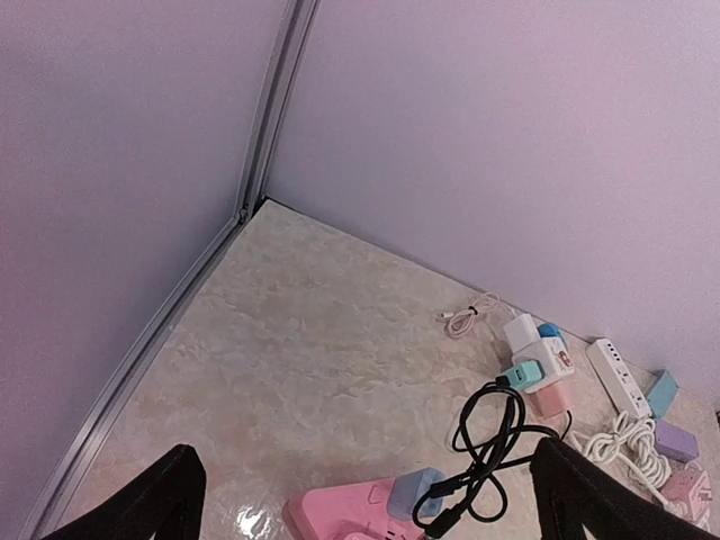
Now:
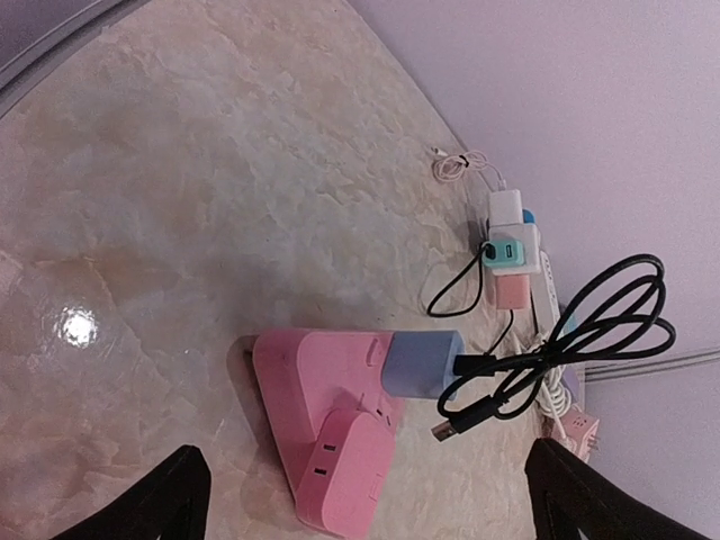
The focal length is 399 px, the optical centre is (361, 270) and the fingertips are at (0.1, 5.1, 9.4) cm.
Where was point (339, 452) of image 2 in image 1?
out of view
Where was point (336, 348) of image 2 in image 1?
[336, 497]
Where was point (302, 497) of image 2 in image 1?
out of view
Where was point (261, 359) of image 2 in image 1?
[291, 510]
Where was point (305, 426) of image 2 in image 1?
out of view
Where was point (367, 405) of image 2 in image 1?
[375, 529]
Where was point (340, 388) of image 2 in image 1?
[344, 520]
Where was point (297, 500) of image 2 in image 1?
out of view
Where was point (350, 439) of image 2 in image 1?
out of view
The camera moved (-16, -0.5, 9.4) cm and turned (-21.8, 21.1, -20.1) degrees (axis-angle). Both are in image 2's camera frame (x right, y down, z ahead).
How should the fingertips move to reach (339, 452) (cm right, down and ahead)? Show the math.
Same point in image 1: out of view, so can't triangulate
Estimated depth ≈ 17.4 cm
Right of the camera ≈ -1.0 cm
Down from the camera ≈ 8.6 cm
From the fingertips = (right, down, depth) - fingertips = (-1.0, 8.6, 17.4) - (0.1, 5.1, 9.4) = (-1.1, 3.5, 8.0) cm
Between the fingers? no
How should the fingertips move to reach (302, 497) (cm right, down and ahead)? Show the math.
Same point in image 1: out of view, so can't triangulate
Estimated depth ≈ 16.6 cm
Right of the camera ≈ -2.8 cm
Down from the camera ≈ 10.7 cm
From the fingertips = (right, down, depth) - fingertips = (-2.8, 10.7, 16.6) - (0.1, 5.1, 9.4) = (-2.9, 5.6, 7.2) cm
Between the fingers? no
